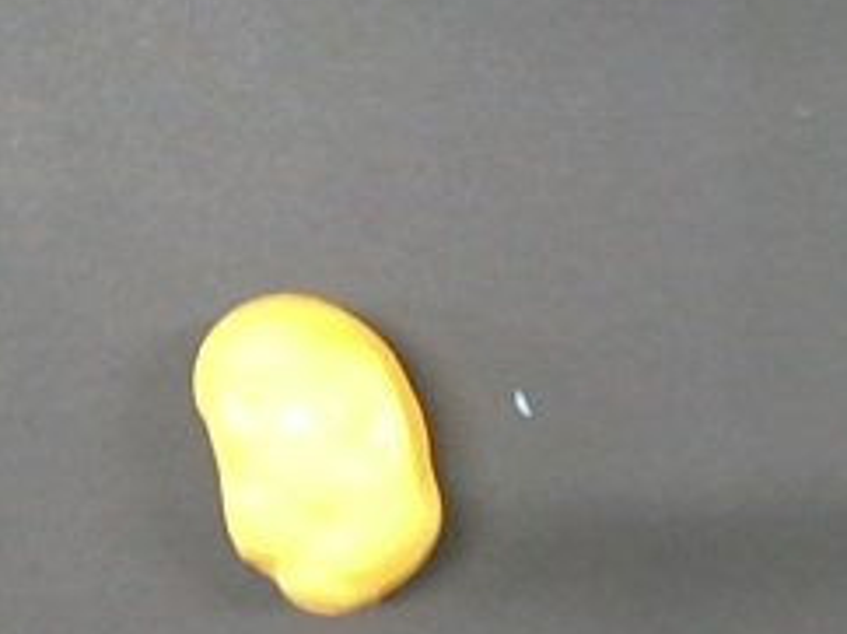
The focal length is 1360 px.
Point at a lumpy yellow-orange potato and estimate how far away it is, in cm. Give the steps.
Pixel: (330, 495)
Endpoints: (281, 296), (359, 608)
Apparent size = √((359 - 281)² + (608 - 296)²) = 322 px
Actual size ≈ 9.2 cm
Depth = focal length · actual size / apparent size = 1360 · 9.2 / 322 = 38.9 cm
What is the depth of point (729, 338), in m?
0.412
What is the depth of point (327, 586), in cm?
39.0
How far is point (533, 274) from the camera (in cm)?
41.0
